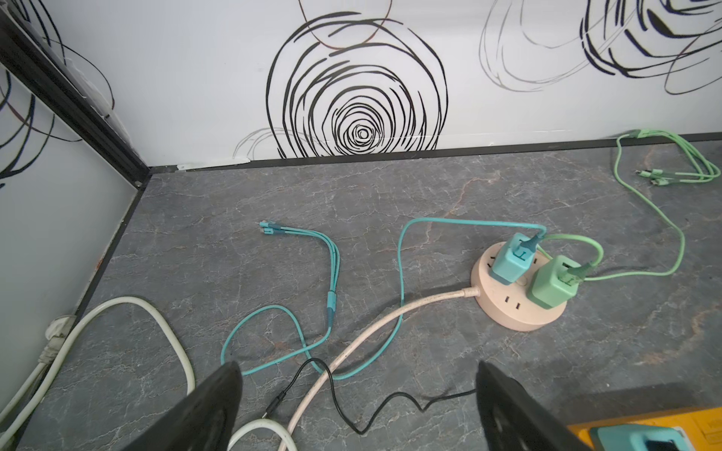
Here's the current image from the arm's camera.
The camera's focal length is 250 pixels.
Input: Find the distance between the spot at 82,212 and the camera. No need to be exact.
Output: 390 millimeters
Input: Find the distance between the round pink socket at 519,297 and the camera. No need to be exact.
Output: 293 millimeters
Input: Find the distance between the spot at 76,80 and the camera. No need to be exact.
Output: 382 millimeters
Input: Find the distance between the spot at 604,184 and the camera. No need to be exact.
Output: 416 millimeters
Input: Find the distance between the spot at 554,112 and the camera. No need to be exact.
Output: 453 millimeters
Input: Find the distance between the spot at 153,235 and the camera. No need to be exact.
Output: 387 millimeters
Input: Based on this photo, what's the distance between the round pink socket at 519,297 and the spot at 76,80? No need to be exact.
Output: 684 millimeters
